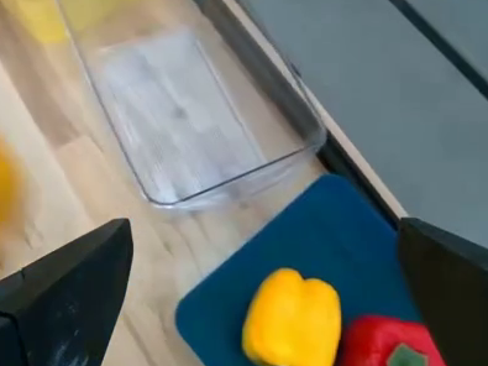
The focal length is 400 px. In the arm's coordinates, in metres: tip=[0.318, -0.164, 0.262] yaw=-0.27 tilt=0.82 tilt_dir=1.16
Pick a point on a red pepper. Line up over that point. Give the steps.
Red pepper: pixel (392, 359)
Where the gripper would land: (195, 321)
Offset right in the image ≈ 0.140 m
Offset up in the image ≈ -0.029 m
Image right, in the arm's axes = (cos(yaw), sin(yaw)) = (cos(-0.27), sin(-0.27)) = (0.964, -0.267)
Image up, in the arm's axes = (-sin(yaw), cos(yaw)) = (0.267, 0.964)
Move = offset right * image right + offset up * image up = 0.140 * (0.964, -0.267) + (-0.029) * (0.267, 0.964) = (0.127, -0.065) m
Target = tip + move = (0.318, -0.164) + (0.127, -0.065) = (0.445, -0.229) m
Distance to move = sqrt(0.127^2 + (-0.065)^2) = 0.143 m
Lined up before moving (within 0.02 m)? 0.143 >= 0.02, so no
